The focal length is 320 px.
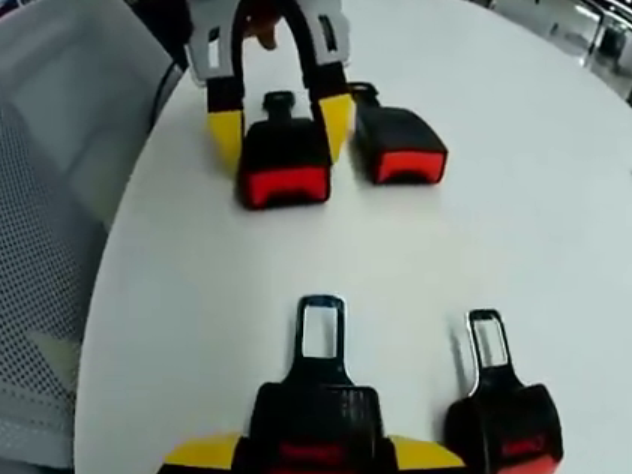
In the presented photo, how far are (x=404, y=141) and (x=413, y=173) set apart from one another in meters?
0.022

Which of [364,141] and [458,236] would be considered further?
[364,141]

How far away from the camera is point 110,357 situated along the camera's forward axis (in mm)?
135

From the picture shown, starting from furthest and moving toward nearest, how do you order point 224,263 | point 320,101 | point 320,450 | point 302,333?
point 320,101 → point 224,263 → point 302,333 → point 320,450

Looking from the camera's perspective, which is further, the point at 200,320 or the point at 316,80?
the point at 316,80

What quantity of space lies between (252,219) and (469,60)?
460mm

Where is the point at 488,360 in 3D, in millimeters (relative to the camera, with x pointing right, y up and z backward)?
(91, -60, -138)

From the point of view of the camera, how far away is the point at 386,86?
0.315 meters

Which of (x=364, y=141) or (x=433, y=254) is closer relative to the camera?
(x=433, y=254)

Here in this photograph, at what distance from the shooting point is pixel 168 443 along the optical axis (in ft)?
0.365

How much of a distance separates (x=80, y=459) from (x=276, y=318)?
0.441 ft

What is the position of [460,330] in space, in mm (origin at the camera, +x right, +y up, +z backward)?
(76, -47, -149)

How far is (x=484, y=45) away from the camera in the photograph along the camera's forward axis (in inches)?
20.07

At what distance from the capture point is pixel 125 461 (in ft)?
0.337

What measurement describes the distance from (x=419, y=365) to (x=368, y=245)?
2.88 inches

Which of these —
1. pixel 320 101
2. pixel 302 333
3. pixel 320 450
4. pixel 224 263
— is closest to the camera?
pixel 320 450

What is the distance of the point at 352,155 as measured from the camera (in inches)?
9.15

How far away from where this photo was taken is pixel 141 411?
119 millimetres

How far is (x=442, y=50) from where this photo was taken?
433mm

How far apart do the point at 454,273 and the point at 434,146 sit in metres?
0.085

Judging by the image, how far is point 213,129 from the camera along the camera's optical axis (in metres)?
0.188

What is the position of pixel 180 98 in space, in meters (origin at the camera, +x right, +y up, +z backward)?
(-0.145, 0.159, -0.306)
